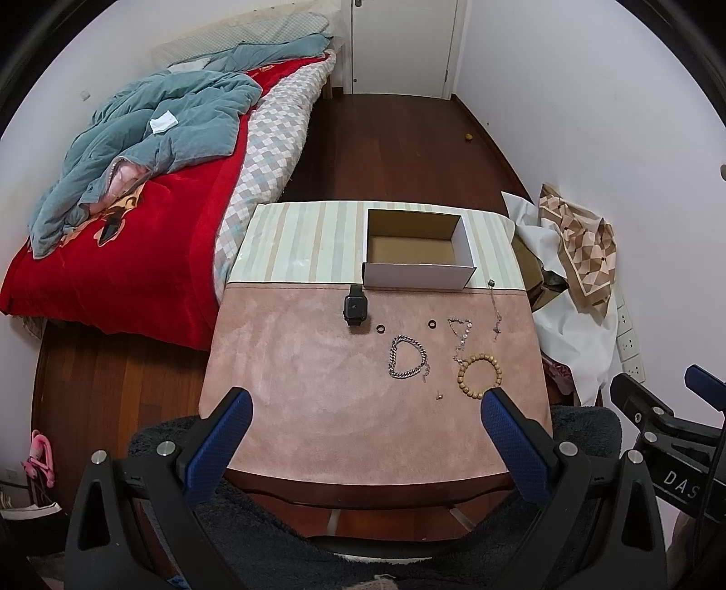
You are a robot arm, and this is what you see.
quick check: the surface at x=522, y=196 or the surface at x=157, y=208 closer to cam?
surface at x=157, y=208
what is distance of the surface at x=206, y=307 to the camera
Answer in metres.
0.498
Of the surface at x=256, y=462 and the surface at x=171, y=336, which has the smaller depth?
surface at x=256, y=462
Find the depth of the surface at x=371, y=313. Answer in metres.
0.454
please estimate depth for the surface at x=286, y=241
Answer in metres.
0.519
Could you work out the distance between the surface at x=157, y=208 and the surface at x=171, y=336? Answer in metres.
0.326
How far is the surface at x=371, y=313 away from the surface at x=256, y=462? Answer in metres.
0.298
